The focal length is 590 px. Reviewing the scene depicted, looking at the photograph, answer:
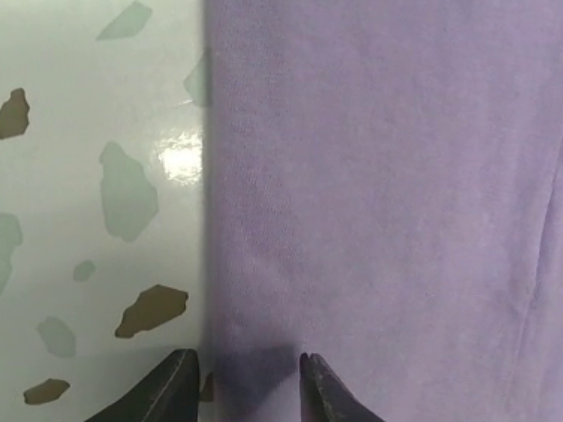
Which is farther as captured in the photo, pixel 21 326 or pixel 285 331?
pixel 285 331

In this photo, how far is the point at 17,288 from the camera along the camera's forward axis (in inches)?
4.96

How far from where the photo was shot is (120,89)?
0.124m

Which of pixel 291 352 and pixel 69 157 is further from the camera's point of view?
pixel 291 352

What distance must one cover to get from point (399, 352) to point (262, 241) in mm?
61

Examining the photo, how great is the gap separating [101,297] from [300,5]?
80 mm

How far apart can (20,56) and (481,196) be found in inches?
4.91

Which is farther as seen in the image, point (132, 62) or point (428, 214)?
point (428, 214)

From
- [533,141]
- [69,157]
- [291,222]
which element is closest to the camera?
[69,157]

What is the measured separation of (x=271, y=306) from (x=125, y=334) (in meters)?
0.038

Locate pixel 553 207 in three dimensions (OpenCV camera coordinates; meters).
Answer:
(0.086, -0.001, 0.185)

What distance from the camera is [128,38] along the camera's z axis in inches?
4.79

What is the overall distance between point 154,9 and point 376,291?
0.305ft

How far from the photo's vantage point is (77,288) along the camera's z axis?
13.1cm

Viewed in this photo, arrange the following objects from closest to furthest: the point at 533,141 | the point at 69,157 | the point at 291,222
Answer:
the point at 69,157, the point at 291,222, the point at 533,141

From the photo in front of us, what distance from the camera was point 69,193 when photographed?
125 mm

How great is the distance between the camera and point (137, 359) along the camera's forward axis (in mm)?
142

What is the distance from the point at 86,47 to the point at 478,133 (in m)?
0.104

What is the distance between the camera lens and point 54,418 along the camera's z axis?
0.451 feet

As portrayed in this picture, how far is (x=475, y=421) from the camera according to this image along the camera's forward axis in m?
0.199

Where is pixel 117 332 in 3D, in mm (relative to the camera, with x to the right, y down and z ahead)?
(-39, 29, 138)

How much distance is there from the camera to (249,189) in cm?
14.1

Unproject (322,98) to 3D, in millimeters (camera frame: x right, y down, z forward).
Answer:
(10, -27, 142)
